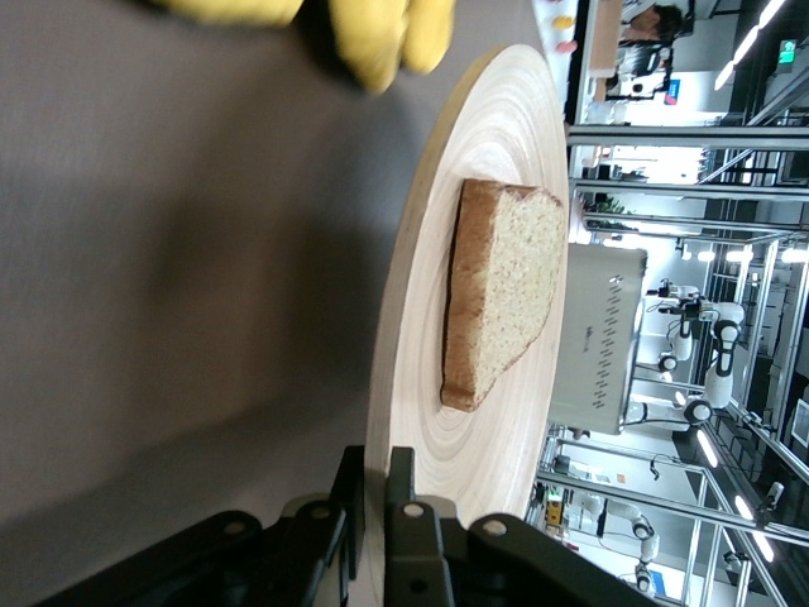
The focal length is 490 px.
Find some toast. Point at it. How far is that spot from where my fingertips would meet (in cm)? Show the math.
Where the fingertips would meet: at (377, 494), depth ≈ 16.4 cm
Toast: at (507, 291), depth ≈ 22.4 cm
Ahead = object depth - fingertip depth = 22.4 - 16.4 = 6.0 cm
Right of the fingertips ≈ 5.6 cm
Down from the fingertips ≈ -7.0 cm
Straight-line distance = sqrt(ahead^2 + right^2 + down^2) = sqrt(6.0^2 + 5.6^2 + (-7.0)^2) = 10.8 cm
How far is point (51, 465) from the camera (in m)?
0.117
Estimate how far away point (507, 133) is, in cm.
23.4
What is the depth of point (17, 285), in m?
0.105
